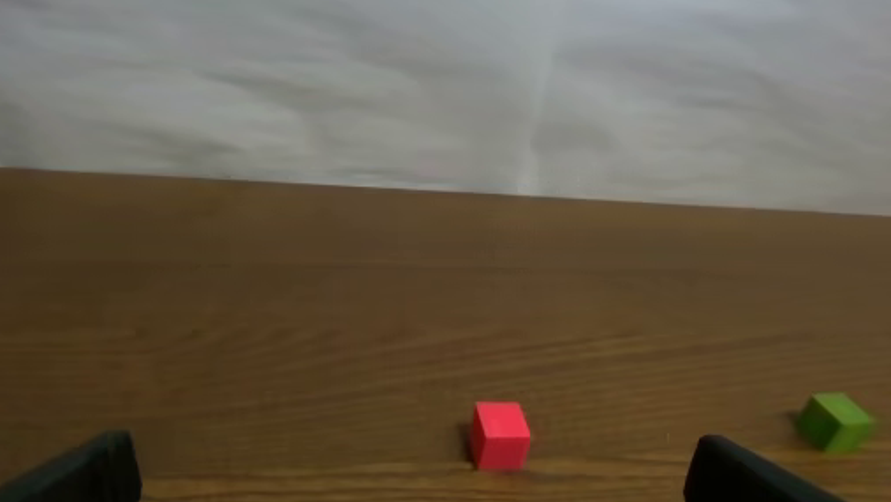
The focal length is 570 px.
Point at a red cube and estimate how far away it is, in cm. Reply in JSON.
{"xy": [500, 434], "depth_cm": 31.4}
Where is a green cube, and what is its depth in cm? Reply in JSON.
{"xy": [833, 423], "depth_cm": 35.9}
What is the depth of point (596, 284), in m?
0.522
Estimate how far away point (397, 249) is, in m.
0.536
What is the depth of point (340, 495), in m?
0.297
